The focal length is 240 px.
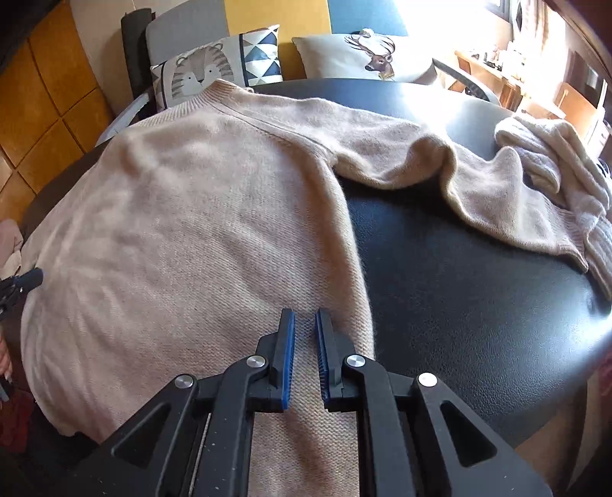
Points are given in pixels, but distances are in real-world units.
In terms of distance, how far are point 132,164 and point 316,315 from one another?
31.0 cm

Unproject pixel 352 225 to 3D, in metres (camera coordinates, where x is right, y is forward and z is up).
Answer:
(0.040, 0.179, 0.023)

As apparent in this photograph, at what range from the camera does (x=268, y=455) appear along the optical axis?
9.3 centimetres

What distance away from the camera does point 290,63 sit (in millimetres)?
637

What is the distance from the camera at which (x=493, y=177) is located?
18.9 cm

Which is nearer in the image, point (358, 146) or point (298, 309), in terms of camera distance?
point (298, 309)

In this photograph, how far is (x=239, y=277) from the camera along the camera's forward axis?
15.1 centimetres

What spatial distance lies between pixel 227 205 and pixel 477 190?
0.241m

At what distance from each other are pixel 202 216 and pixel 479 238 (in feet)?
0.778

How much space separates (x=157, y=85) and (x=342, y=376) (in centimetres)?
104.2

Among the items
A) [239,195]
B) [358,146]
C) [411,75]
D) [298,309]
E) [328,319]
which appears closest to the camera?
[328,319]

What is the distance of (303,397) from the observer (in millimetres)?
107

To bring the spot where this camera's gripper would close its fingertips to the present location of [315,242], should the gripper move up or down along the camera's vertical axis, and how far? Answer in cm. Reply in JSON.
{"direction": "up", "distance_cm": 4.6}

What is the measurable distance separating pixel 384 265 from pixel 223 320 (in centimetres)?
11.4

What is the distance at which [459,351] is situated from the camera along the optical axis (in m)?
0.123

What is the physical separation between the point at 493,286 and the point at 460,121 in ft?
0.925

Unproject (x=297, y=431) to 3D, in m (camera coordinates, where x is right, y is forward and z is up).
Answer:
(-0.002, 0.099, -0.093)

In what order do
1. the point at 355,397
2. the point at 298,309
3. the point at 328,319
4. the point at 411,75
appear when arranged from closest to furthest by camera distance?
the point at 355,397, the point at 328,319, the point at 298,309, the point at 411,75

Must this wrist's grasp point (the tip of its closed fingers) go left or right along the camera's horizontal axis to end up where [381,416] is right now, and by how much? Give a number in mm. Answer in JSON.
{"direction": "right", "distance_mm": 22}

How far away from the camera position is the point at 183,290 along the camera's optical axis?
0.149 metres

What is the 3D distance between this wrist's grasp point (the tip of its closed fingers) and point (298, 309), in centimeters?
0.9

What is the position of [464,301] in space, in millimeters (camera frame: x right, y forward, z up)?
(119, 138, -33)

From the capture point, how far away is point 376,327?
0.459 feet

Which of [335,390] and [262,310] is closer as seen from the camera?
[335,390]

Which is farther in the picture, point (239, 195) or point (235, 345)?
point (239, 195)

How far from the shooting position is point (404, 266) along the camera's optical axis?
15.7cm

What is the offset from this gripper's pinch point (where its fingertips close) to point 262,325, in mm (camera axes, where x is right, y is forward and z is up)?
(-24, 4, -4)
